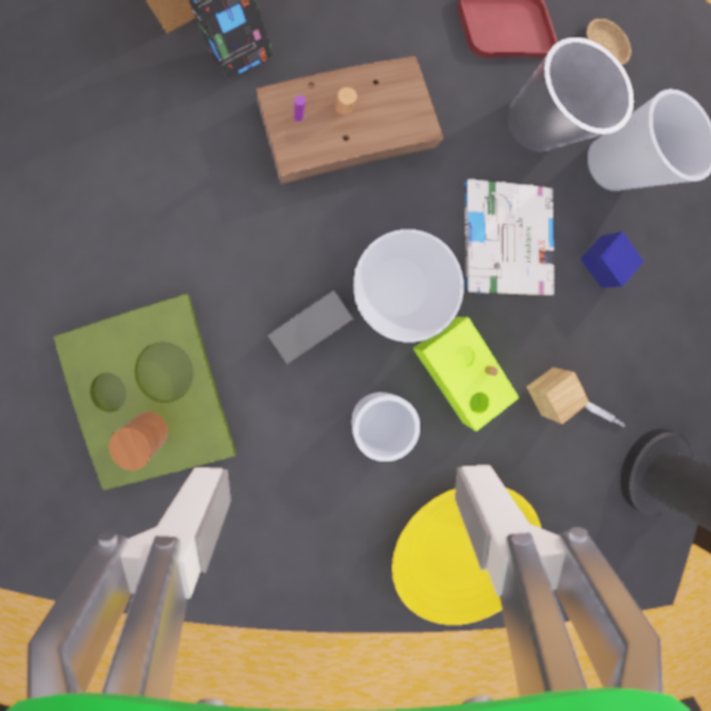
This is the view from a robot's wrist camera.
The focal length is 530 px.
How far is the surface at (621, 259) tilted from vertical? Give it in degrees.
90
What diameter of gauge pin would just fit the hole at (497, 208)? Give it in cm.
2.7
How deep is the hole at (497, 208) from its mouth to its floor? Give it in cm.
0.4
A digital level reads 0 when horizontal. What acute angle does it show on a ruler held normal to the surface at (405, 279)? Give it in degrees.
90
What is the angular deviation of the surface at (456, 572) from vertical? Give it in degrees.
90
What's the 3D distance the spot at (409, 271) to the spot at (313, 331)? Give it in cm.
9.3
